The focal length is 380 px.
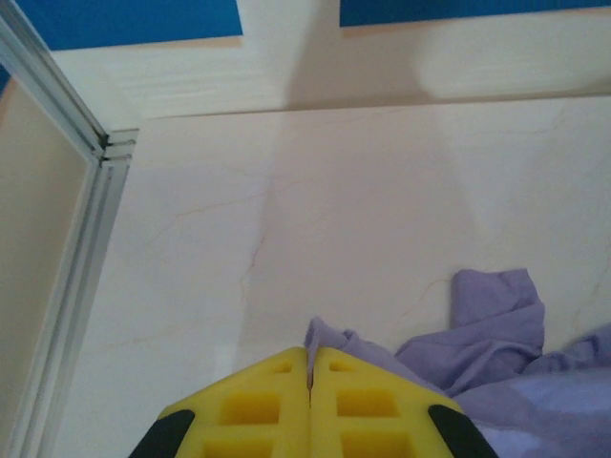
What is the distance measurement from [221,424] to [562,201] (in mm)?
548

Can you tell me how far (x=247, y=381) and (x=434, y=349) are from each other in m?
0.351

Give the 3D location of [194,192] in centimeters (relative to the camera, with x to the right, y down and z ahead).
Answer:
(-15.4, -5.0, 51.6)

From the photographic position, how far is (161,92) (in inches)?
21.49

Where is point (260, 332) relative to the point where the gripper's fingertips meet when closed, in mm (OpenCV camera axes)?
(-53, 81, 325)

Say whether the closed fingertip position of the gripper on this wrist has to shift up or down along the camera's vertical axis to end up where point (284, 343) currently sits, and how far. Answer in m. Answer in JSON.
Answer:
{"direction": "down", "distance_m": 0.091}

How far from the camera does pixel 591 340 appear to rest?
37.8cm

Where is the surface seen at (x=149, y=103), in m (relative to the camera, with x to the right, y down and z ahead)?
(-0.236, -0.188, 0.561)

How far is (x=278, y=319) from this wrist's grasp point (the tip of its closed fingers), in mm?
340

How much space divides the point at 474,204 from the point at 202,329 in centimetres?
36.9

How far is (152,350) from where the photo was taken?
41.4 cm

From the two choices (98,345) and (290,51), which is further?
(290,51)

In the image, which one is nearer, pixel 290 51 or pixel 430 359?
pixel 430 359

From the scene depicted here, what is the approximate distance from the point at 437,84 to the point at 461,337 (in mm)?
374

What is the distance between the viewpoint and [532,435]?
0.307 meters

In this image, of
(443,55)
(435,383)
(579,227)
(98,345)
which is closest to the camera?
(435,383)

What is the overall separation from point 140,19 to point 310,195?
0.982ft

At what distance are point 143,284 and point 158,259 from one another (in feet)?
0.119

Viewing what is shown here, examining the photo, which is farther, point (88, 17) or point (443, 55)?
point (443, 55)

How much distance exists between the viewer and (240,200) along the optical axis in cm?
50.5

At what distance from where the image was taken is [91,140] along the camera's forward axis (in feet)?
1.911

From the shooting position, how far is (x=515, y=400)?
0.325 m

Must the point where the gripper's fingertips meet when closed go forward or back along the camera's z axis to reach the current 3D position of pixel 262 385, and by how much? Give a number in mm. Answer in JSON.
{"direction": "back", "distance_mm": 21}

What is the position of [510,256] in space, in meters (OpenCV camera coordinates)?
(0.245, 0.033, 0.448)

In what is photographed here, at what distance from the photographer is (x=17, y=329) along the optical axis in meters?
0.433

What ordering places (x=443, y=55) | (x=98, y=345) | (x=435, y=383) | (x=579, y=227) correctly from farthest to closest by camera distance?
1. (x=443, y=55)
2. (x=579, y=227)
3. (x=98, y=345)
4. (x=435, y=383)

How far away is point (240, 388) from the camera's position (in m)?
0.071
